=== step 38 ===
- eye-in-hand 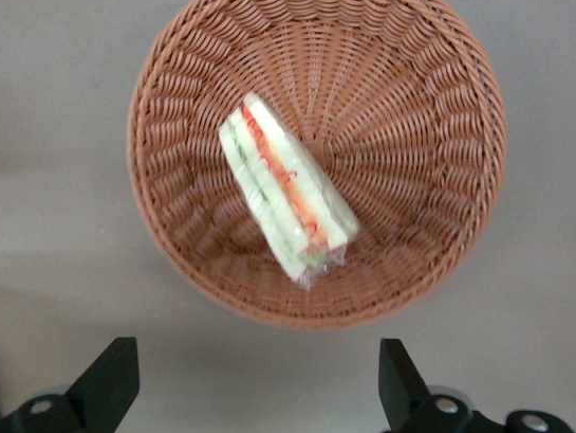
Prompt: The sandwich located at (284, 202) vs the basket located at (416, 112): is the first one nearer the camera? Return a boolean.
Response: true

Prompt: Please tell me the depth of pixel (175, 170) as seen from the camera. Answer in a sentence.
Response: It's about 357 millimeters away.

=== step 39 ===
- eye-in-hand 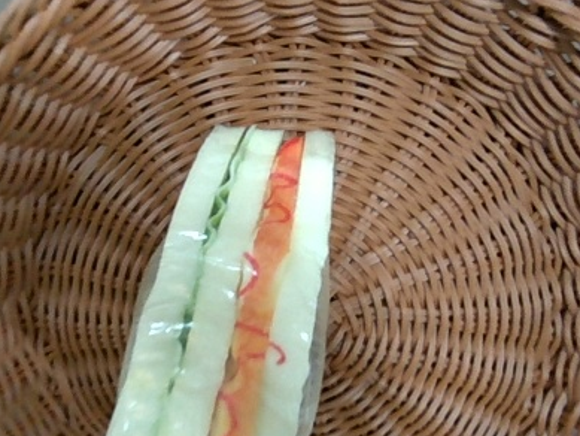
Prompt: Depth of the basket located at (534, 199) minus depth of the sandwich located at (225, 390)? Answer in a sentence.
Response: I'd say 88 millimeters.

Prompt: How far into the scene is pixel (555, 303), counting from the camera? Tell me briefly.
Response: Maybe 241 millimeters.

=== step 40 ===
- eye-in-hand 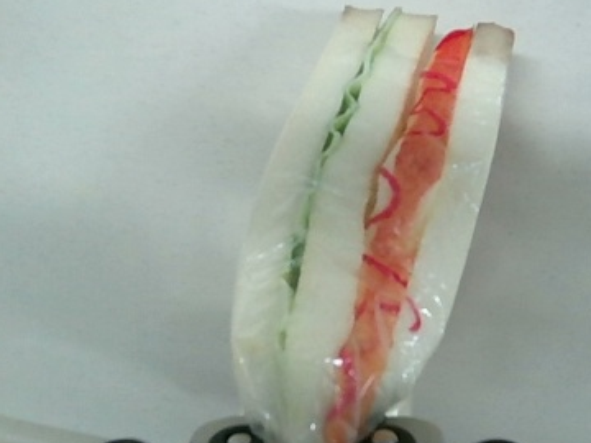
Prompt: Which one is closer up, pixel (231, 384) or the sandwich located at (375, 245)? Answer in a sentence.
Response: The sandwich located at (375, 245) is closer to the camera.

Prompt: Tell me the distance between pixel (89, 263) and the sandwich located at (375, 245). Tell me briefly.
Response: Approximately 147 millimeters.

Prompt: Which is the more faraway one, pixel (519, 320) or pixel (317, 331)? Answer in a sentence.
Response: Pixel (519, 320) is the more distant one.

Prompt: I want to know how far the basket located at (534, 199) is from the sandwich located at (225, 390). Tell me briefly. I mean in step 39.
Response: Around 152 millimeters, point to point.

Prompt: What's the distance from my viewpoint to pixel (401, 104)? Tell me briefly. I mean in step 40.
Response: Estimated at 148 millimeters.

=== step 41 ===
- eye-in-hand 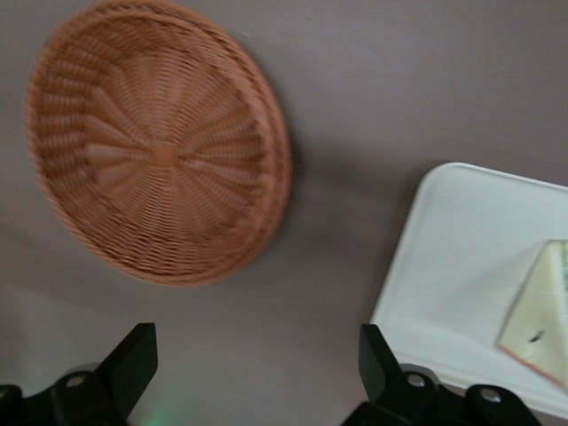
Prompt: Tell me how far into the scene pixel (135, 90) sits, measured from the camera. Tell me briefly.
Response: 375 millimeters from the camera.

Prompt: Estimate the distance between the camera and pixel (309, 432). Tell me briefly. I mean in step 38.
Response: Depth: 476 millimeters.

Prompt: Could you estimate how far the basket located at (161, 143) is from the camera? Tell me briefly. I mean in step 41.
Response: 388 millimeters, roughly.

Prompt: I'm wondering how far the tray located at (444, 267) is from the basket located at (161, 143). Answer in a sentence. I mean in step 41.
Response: They're about 348 millimeters apart.

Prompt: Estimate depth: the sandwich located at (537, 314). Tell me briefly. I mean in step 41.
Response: Roughly 374 millimeters.

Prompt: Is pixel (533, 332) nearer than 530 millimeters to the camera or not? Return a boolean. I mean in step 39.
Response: true

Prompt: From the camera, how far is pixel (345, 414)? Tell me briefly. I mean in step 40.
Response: 119 millimeters from the camera.

